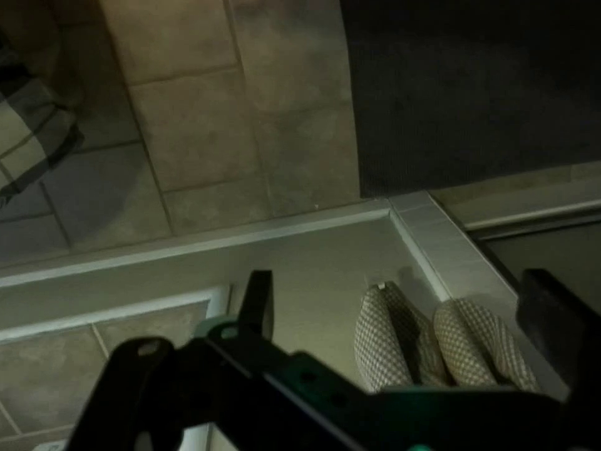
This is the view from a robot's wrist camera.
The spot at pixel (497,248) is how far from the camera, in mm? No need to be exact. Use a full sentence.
Measured from the camera, the spot at pixel (497,248) is 1226 millimeters away.
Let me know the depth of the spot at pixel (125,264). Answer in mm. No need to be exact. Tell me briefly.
The depth at the spot at pixel (125,264) is 1291 millimeters.
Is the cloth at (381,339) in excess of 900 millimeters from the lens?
no
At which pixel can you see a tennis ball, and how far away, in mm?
I can't answer that: there isn't a tennis ball in the photo.
